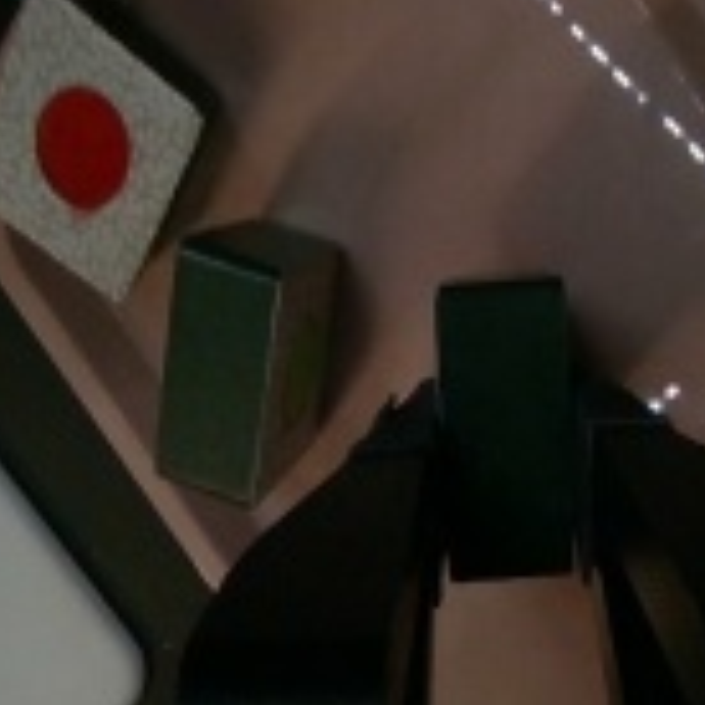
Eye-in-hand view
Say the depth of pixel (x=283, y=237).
It's 17.4 cm away.
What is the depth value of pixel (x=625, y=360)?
Close to 16.9 cm.
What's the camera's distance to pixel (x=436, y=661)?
19.2 cm from the camera.
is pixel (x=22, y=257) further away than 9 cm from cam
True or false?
true
